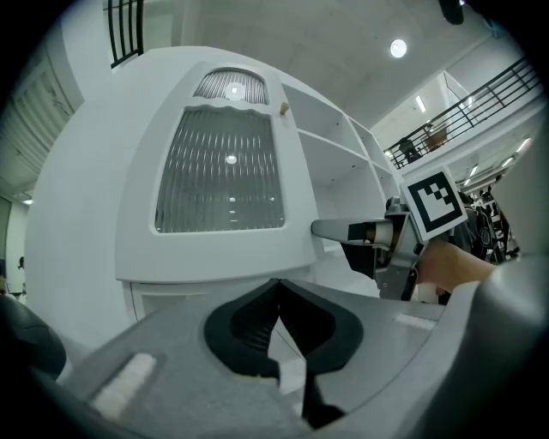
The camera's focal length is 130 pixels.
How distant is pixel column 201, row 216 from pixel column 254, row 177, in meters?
The distance is about 0.099 m.
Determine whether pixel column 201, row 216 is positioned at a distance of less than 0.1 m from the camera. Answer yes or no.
No.
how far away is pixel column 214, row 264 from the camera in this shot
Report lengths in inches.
The camera is 5.5 in from pixel column 214, row 264.
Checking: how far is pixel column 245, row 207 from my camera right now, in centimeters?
Looks like 18.2 cm.
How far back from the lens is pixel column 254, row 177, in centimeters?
Somewhere near 20.0 cm.
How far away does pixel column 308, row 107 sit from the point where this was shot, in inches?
Its depth is about 19.2 in.
